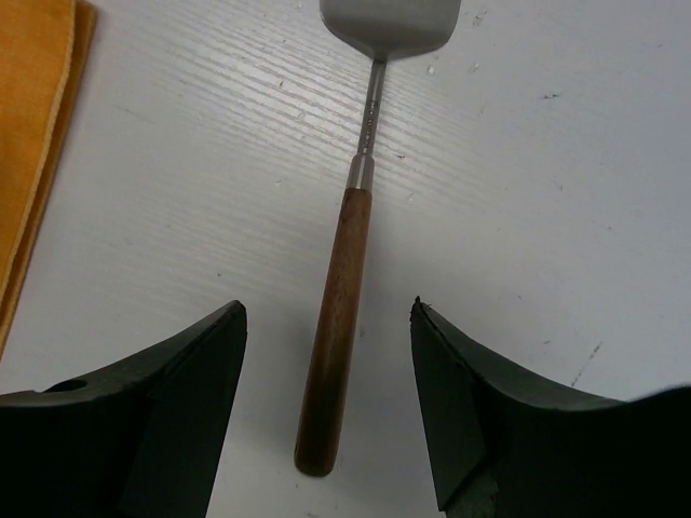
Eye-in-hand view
In this image, the depth of the spot at pixel x=274, y=277 is roughly 198 mm.
The camera depth at the spot at pixel x=510, y=183 is 190 mm.
The spot at pixel x=390, y=33 lies at roughly 181 mm from the camera.
The picture puts the spot at pixel x=34, y=214 at a depth of 191 mm.
